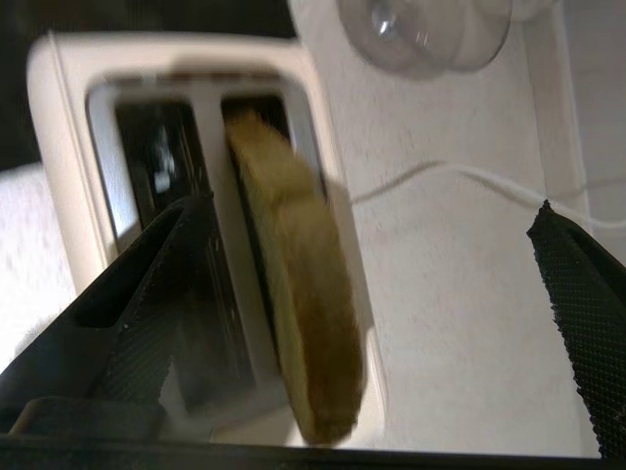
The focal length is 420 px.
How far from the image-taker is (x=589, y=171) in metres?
0.513

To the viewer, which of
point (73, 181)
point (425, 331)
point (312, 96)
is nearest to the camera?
point (73, 181)

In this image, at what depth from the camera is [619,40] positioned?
0.463m

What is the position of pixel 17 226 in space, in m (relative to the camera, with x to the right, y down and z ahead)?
(-0.204, -0.006, 0.293)

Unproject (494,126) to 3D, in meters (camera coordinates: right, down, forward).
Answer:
(0.230, -0.139, 0.520)

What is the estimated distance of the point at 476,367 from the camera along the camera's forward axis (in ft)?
1.562

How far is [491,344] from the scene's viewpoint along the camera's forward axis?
19.32 inches

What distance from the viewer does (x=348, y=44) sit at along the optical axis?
0.430 metres

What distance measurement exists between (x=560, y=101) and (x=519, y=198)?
139 mm

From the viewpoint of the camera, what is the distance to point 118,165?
136 millimetres

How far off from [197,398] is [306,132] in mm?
116

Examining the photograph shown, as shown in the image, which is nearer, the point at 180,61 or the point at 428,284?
the point at 180,61

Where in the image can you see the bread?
[304,293]

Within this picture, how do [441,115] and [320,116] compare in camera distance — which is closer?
[320,116]

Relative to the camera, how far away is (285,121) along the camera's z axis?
15.8 centimetres

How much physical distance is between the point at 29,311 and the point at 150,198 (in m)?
0.215

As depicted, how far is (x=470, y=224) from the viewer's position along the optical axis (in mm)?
490

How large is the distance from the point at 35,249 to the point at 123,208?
0.207 m
